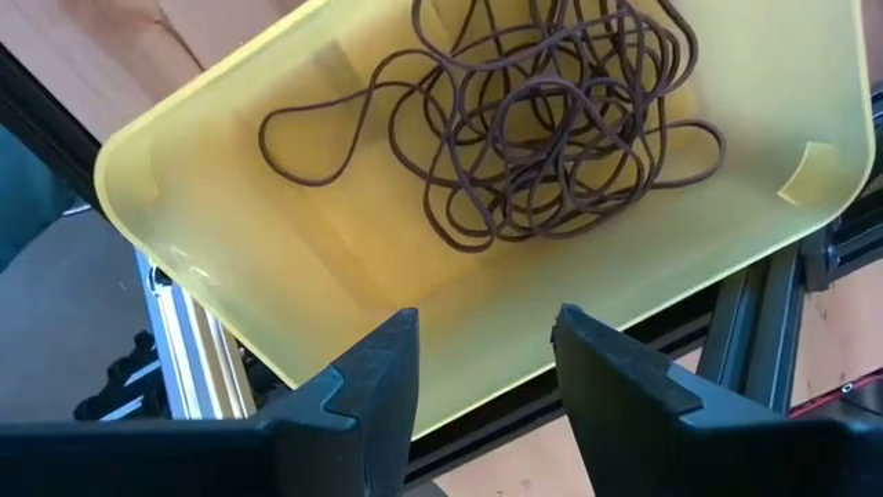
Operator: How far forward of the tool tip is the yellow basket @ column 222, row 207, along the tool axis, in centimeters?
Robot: Approx. 5.4 cm.
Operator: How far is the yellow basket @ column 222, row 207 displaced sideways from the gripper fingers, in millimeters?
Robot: 90 mm to the left.
